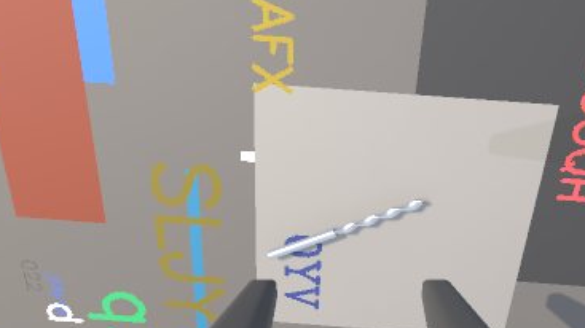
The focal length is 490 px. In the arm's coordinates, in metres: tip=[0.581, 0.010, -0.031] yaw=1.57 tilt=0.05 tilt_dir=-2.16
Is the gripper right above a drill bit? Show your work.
Drill bit: pixel (341, 230)
Where the gripper would land: (357, 156)
Gap right in the image ≈ -0.005 m
Gap up in the image ≈ -0.027 m
Image right, in the arm's axes = (cos(yaw), sin(yaw)) = (cos(1.57), sin(1.57)) = (0.001, 1.000)
Image up, in the arm's axes = (-sin(yaw), cos(yaw)) = (-1.000, 0.001)
Move = gap right · image right + gap up · image up = -0.005 · (0.001, 1.000) + (-0.027) · (-1.000, 0.001) = (0.027, -0.005) m
Goal = tip + move = (0.581, 0.010) + (0.027, -0.005) = (0.608, 0.005) m
Distance to move = √(0.027² + (-0.005)²) = 0.027 m
Lined up (within 0.02 m)? 0.027 ≥ 0.02, so no
